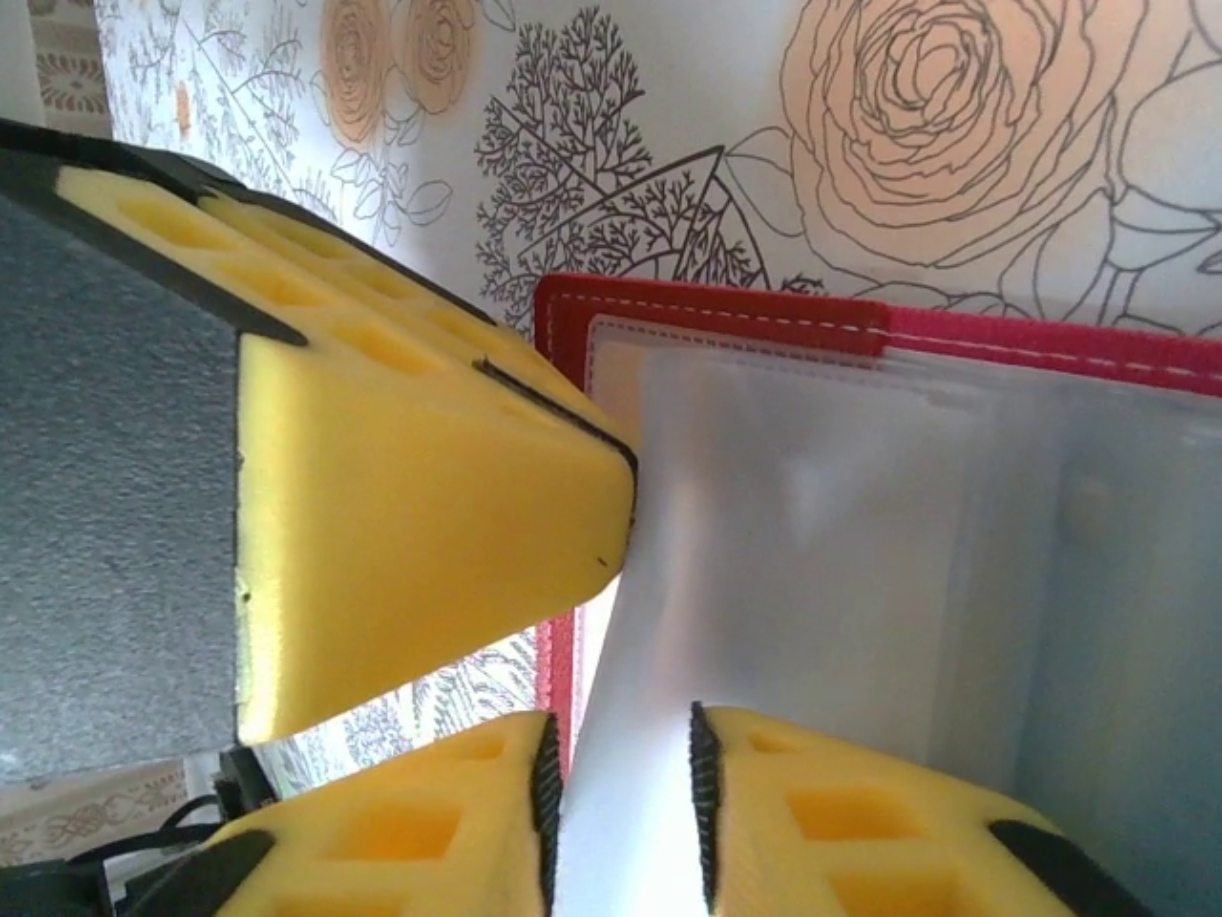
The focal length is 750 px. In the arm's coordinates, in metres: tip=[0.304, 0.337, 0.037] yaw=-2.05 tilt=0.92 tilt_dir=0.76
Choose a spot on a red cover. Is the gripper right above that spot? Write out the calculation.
Red cover: pixel (850, 325)
Where the gripper would land: (731, 693)
Offset right in the picture ≈ 0.018 m
Offset up in the picture ≈ 0.051 m
Picture right, in the arm's axes = (cos(yaw), sin(yaw)) = (cos(-2.05), sin(-2.05)) = (-0.461, -0.887)
Picture up, in the arm's axes = (-sin(yaw), cos(yaw)) = (0.887, -0.461)
Move = offset right · picture right + offset up · picture up = 0.018 · (-0.461, -0.887) + 0.051 · (0.887, -0.461) = (0.037, -0.039) m
Goal = tip + move = (0.304, 0.337) + (0.037, -0.039) = (0.341, 0.298) m
Distance to move = √(0.037² + (-0.039)²) = 0.054 m
Lined up (within 0.02 m)? 0.054 ≥ 0.02, so no
